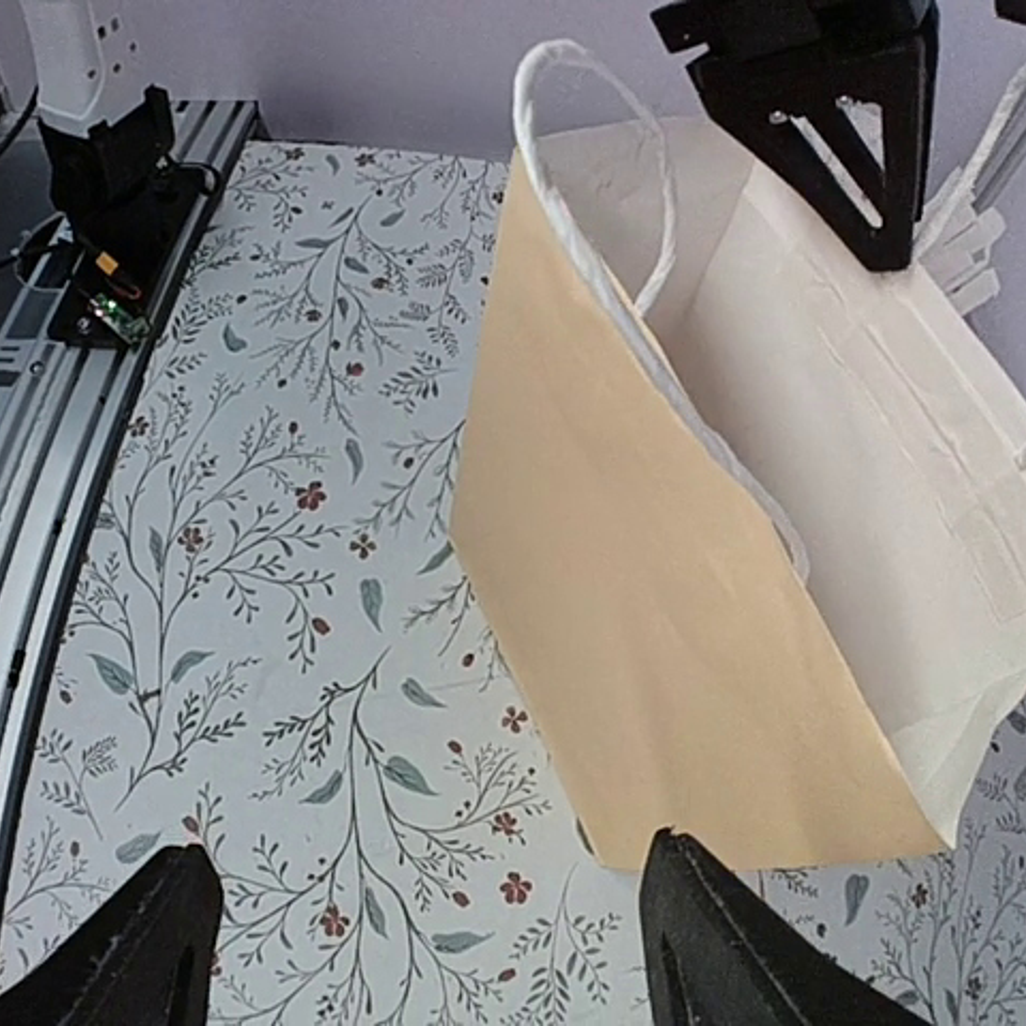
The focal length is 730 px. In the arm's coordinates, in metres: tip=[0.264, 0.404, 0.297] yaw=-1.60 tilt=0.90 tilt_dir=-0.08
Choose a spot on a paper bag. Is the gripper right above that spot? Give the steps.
Paper bag: at (723, 700)
Going straight down, the gripper lands at: (388, 856)
Gap right in the image: about 0.090 m
Gap up in the image: about 0.039 m
Image right, in the arm's axes = (cos(yaw), sin(yaw)) = (cos(-1.60), sin(-1.60)) = (-0.029, -1.000)
Image up, in the arm's axes = (-sin(yaw), cos(yaw)) = (1.000, -0.029)
Move = gap right * image right + gap up * image up = 0.090 * (-0.029, -1.000) + 0.039 * (1.000, -0.029) = (0.036, -0.091) m
Goal = tip + move = (0.264, 0.404) + (0.036, -0.091) = (0.300, 0.313) m
Length of the move = sqrt(0.036^2 + (-0.091)^2) = 0.098 m
Lined up (within 0.02 m)? 0.098 >= 0.02, so no
